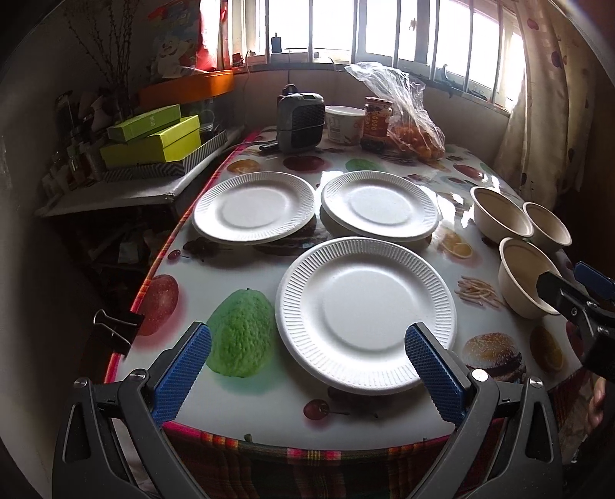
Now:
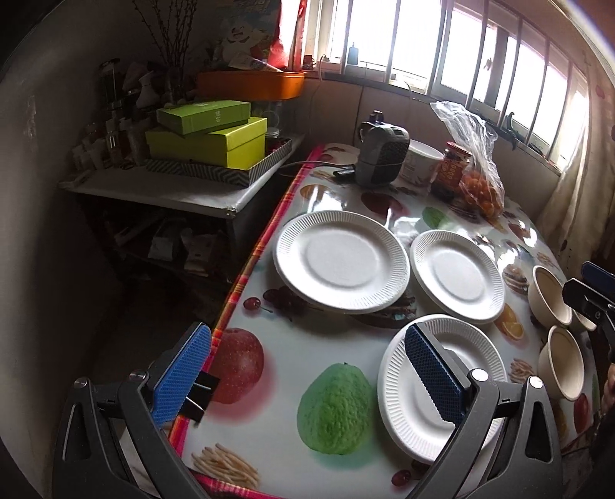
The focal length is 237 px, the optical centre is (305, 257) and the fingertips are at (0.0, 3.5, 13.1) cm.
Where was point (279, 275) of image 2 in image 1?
[195, 228]
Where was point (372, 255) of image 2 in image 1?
[282, 200]
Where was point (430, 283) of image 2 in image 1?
[344, 214]
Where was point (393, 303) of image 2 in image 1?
[296, 231]
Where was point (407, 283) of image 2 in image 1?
[314, 215]
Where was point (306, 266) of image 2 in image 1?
[220, 219]
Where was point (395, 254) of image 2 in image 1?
[304, 195]
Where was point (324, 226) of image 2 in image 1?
[241, 187]
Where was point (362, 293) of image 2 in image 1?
[267, 229]
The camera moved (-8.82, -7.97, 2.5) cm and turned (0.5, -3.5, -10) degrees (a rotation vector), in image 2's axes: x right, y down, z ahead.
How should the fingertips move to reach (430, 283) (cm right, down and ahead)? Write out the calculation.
In image 1: (344, 214)
Lens distortion: too large to triangulate
Depth by eye ≈ 27.7 cm
Right of the camera ≈ 16.3 cm
Down from the camera ≈ 3.3 cm
Offset = (right, down, depth) - fingertips = (16.3, 3.3, 27.7) - (0.0, 3.5, 13.1) = (16.3, -0.2, 14.6) cm
Between the fingers? no
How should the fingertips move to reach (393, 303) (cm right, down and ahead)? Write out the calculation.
In image 1: (296, 231)
Lens distortion: too large to triangulate
Depth by eye ≈ 25.2 cm
Right of the camera ≈ 10.0 cm
Down from the camera ≈ 5.1 cm
Offset = (right, down, depth) - fingertips = (10.0, 5.1, 25.2) - (0.0, 3.5, 13.1) = (10.0, 1.6, 12.1) cm
Between the fingers? no
